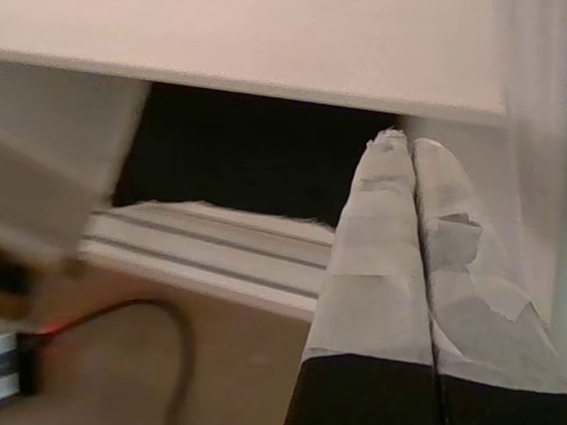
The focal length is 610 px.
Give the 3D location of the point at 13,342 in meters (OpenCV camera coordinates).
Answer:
(-0.430, 0.209, 1.034)

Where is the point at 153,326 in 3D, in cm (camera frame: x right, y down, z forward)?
(-20.3, 18.1, 100.0)

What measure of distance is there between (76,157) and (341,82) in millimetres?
650

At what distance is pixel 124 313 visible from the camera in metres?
1.027

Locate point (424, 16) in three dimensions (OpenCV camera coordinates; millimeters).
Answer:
(91, -126, 377)

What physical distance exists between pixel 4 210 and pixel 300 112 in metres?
0.432

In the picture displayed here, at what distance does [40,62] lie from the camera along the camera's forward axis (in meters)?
0.504

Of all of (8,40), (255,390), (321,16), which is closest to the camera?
(321,16)

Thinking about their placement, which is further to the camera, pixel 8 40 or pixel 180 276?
pixel 180 276

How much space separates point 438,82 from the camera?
360 mm

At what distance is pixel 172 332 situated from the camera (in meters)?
0.984

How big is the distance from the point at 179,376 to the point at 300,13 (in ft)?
2.255

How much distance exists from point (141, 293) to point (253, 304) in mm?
238

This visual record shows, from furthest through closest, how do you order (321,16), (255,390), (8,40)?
(255,390)
(8,40)
(321,16)

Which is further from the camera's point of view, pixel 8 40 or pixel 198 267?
pixel 198 267

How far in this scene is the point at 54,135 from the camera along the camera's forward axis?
88.9cm

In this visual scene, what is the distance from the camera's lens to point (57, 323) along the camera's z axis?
3.502ft

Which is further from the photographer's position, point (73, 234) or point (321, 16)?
point (73, 234)

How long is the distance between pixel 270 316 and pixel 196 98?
344 mm

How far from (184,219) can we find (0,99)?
30.3cm

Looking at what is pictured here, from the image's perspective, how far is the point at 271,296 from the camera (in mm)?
871

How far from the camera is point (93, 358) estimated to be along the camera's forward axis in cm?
102.0

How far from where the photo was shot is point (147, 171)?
2.961 ft
